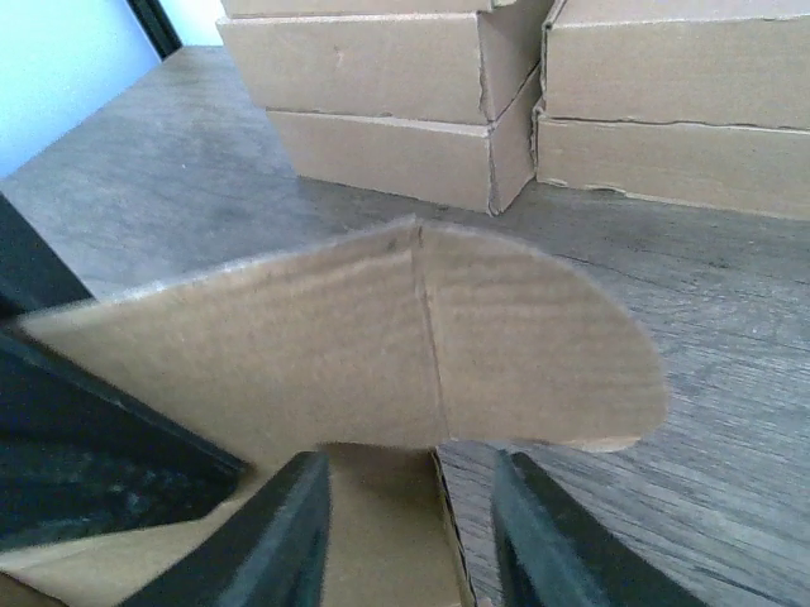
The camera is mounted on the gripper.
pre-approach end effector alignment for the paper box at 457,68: right 1.0 inches, up 2.9 inches
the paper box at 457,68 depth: 10.4 inches
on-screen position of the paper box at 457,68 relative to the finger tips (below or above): above
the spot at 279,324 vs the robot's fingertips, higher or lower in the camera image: higher
